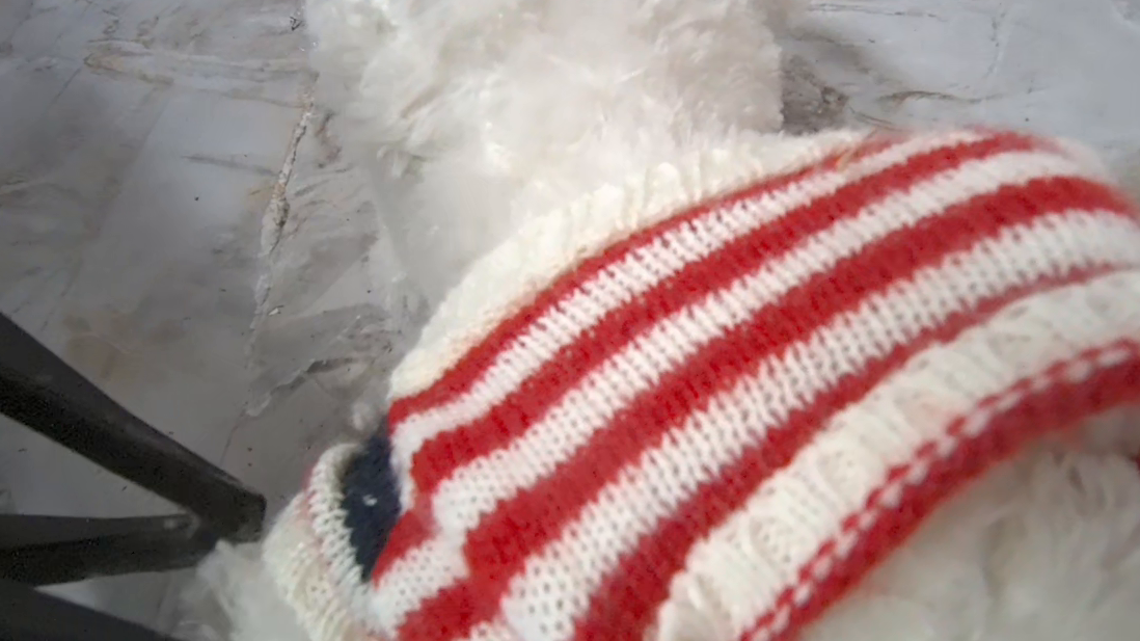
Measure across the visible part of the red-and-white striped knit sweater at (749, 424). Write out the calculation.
Actual size ≈ 6.5 cm
Endpoints: (632, 183), (835, 600)
Apparent size = sqrt((835 - 632)^2 + (600 - 183)^2) = 464 px
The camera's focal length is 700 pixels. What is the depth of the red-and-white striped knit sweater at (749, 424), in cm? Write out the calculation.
Distance = focal length * actual size / apparent size = 700 * 6.5 / 464 = 9.8 cm
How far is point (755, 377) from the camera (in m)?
0.09
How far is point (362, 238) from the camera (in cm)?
25.8
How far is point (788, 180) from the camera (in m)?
0.11
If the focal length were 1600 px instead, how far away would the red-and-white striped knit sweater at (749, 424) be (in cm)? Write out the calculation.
Distance = focal length * actual size / apparent size = 1600 * 6.5 / 464 = 22.4 cm
